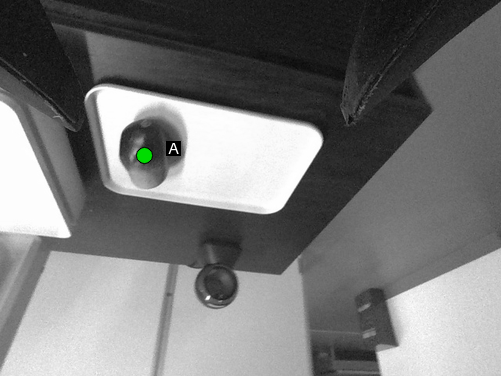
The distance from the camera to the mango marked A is 15.2 inches.
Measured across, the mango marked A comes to 2.3 inches.
